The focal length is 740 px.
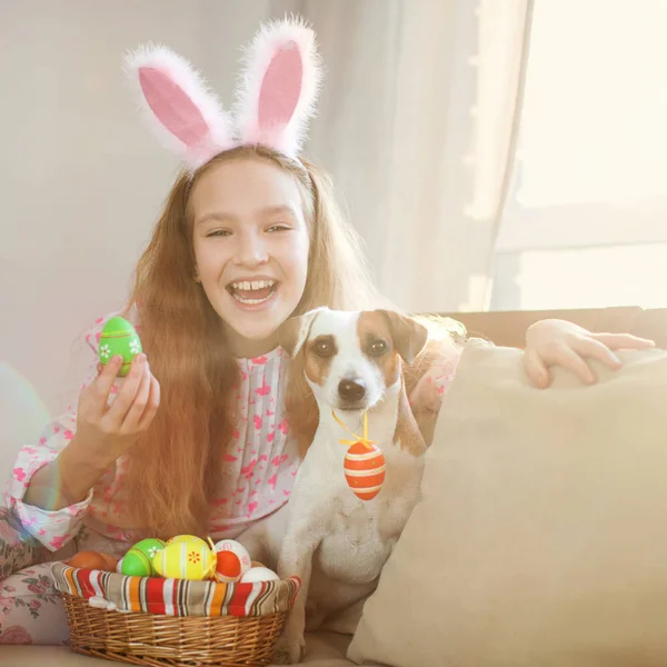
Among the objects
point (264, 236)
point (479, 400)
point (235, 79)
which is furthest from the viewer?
point (235, 79)

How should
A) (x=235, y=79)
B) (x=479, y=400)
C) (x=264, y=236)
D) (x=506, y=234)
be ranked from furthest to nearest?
(x=506, y=234) > (x=235, y=79) > (x=264, y=236) > (x=479, y=400)

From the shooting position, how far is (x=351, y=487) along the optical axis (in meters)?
0.97

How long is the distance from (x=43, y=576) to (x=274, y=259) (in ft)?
1.88

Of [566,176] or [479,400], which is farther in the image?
[566,176]

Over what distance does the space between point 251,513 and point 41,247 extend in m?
0.69

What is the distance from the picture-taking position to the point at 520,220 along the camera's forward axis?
1642 mm

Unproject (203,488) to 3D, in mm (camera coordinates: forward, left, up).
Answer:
(1124, 198, -237)

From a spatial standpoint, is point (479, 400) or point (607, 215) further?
point (607, 215)

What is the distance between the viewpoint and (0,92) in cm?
138

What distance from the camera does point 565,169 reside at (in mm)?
1592

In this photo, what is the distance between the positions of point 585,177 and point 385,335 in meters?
0.81

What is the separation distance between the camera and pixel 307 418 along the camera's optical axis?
3.52 feet

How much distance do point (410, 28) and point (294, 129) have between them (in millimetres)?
459

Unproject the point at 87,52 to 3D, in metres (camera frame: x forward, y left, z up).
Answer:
(1.42, 0.48, 0.54)

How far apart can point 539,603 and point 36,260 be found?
1.11 meters

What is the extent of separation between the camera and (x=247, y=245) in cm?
110

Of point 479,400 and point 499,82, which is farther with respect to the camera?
point 499,82

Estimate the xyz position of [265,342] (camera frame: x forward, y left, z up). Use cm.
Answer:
(113, 11, -1)

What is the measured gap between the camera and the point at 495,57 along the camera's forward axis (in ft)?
4.76

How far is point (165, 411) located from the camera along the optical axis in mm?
1139

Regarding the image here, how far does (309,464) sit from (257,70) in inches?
23.9

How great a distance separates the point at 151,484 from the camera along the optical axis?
112cm
